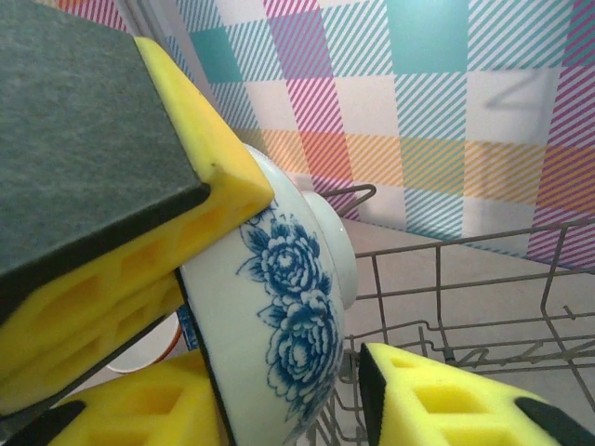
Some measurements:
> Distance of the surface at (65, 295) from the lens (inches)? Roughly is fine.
2
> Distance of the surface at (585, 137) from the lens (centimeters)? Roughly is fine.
39
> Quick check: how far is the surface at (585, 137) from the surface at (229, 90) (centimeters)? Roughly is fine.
51
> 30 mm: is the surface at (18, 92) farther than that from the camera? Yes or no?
yes
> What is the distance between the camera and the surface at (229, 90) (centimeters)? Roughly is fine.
64
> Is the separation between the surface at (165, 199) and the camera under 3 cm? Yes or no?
no
